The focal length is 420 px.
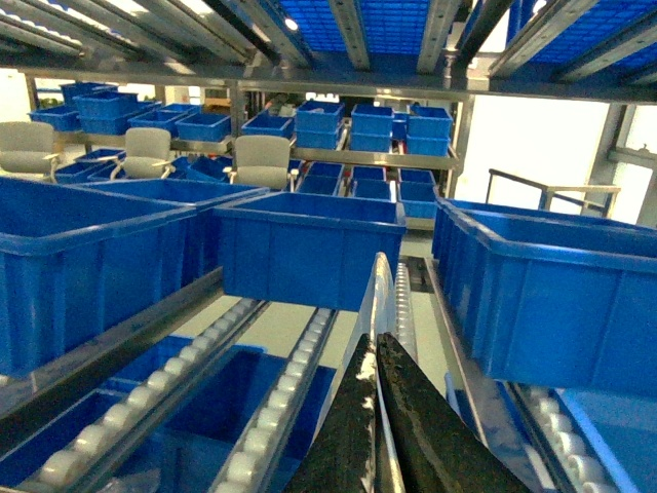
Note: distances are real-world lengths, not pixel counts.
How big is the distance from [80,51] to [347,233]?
89.8cm

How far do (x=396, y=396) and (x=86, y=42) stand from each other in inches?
46.08

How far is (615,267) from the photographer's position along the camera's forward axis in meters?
0.43

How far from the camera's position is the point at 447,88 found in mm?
950

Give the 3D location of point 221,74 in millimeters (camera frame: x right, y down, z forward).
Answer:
(-285, -451, 1011)

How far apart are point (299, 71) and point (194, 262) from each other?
1.762 ft

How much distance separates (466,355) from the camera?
1.874ft

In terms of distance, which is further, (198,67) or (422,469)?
(198,67)

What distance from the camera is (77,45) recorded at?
1030 millimetres

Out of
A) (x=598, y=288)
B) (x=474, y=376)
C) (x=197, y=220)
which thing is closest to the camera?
(x=598, y=288)

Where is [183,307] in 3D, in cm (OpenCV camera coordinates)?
(-25.7, 8.4, 68.8)

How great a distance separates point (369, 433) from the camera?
0.07 meters

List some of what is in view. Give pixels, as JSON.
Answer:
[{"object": "flower gift bag", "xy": [381, 298]}]

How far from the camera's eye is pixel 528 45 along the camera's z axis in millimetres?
726

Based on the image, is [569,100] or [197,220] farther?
[569,100]

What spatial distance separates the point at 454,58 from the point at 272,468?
89.5cm

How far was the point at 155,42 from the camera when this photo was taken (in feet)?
2.89

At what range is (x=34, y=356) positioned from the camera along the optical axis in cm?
44.6
